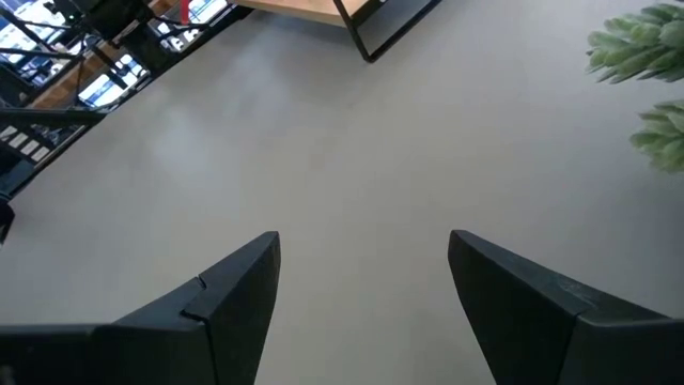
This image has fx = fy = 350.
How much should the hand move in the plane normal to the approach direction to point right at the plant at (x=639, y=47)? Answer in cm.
right by 6.3 centimeters and up by 5.9 centimeters
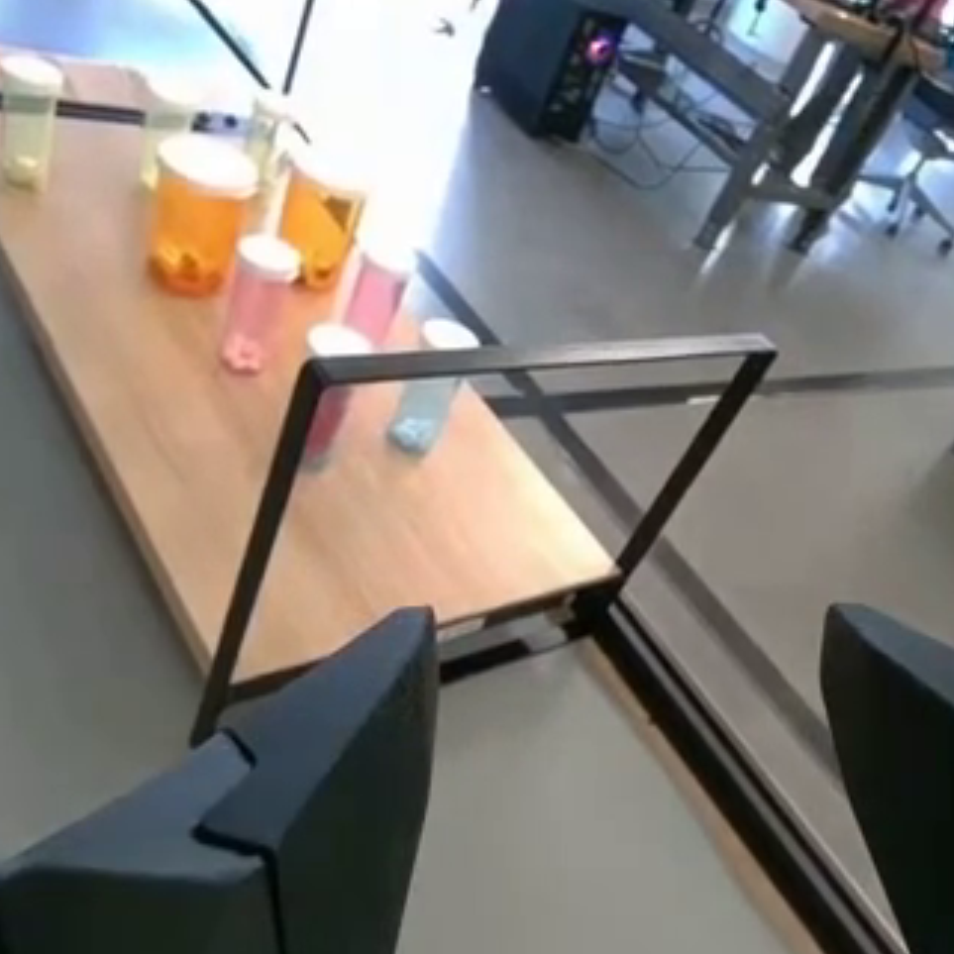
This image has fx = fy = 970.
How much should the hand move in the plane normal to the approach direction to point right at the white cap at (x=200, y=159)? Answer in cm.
left by 18.1 centimeters and up by 4.4 centimeters
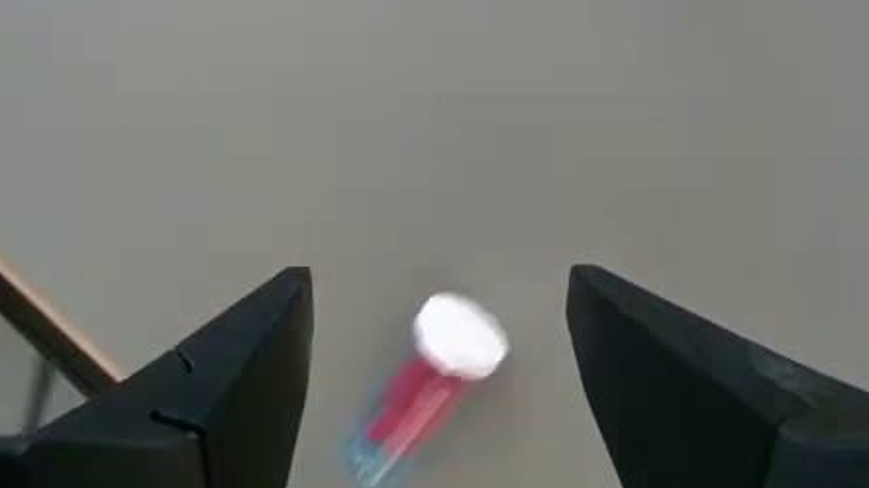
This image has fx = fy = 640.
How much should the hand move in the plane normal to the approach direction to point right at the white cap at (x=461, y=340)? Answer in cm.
right by 0.8 centimeters and down by 4.4 centimeters
